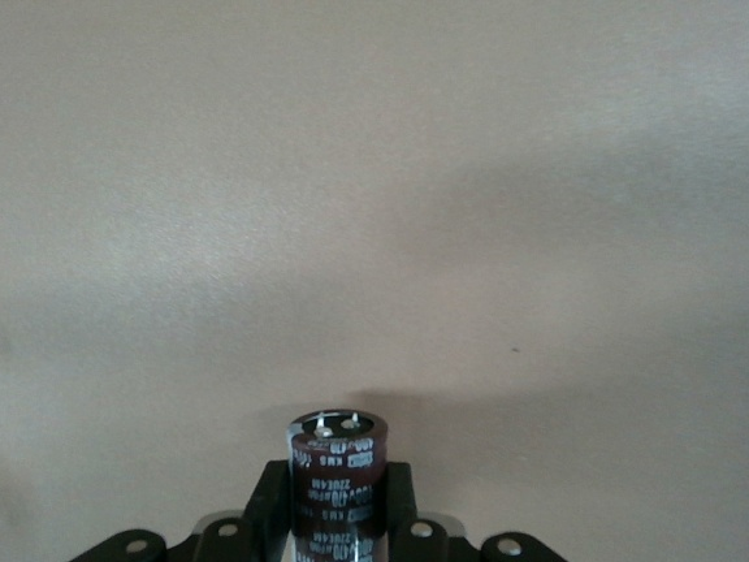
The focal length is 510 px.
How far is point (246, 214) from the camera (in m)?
0.176
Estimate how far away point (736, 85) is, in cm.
14.9
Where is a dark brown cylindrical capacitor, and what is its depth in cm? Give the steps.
Position in the image: (336, 445)
Edge pixels: (293, 500), (382, 500)
Size in pixels = 382 - 293 = 89 px
True size: about 2.5 cm
Depth = focal length * true size / size in pixels = 510 * 2.5 / 89 = 14.3 cm
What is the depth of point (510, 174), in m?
0.162
